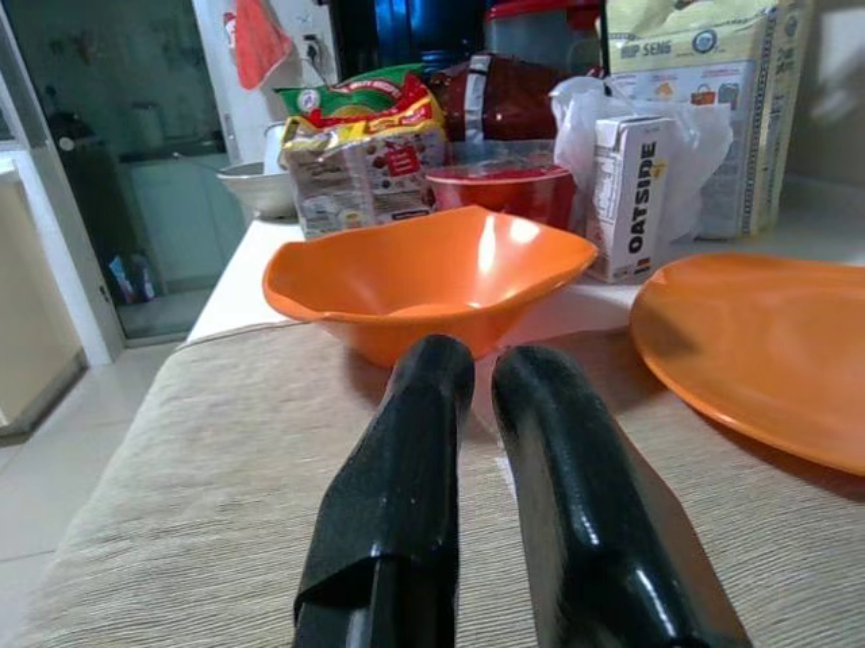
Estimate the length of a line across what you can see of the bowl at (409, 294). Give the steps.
Real size ≈ 15.9 cm
Opposite edges: (290, 319), (595, 257)
Apparent size = √((595 − 290)² + (319 − 257)²) = 311 px
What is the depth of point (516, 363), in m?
0.09
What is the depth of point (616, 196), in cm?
39.1
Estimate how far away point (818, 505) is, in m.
0.20
